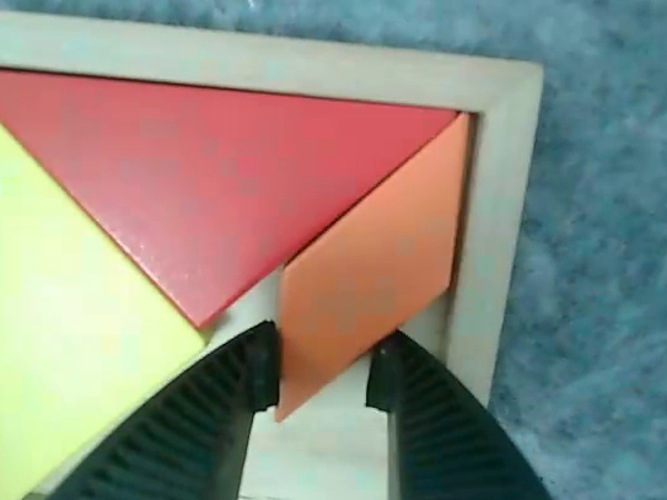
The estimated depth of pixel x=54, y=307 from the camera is 4.7 in.
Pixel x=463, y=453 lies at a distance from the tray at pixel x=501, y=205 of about 2.0 in.
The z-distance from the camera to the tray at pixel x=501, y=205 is 4.5 in.
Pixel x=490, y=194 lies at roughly 4.5 in from the camera.
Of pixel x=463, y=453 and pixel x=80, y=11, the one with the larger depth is pixel x=80, y=11.
